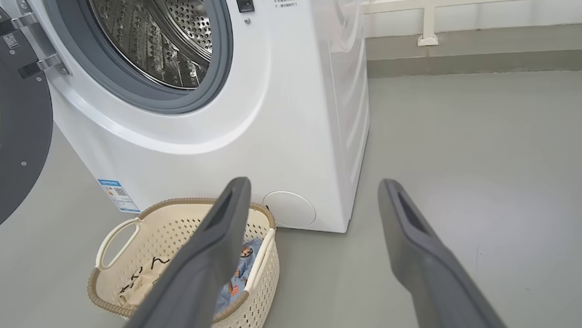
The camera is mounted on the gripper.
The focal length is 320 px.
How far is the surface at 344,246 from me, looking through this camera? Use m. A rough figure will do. 0.63
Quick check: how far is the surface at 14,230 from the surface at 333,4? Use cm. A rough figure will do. 98
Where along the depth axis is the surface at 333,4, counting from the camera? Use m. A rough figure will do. 0.45
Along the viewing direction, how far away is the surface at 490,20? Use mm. 1094
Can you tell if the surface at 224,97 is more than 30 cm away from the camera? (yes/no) yes
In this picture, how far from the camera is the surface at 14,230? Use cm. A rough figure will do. 88
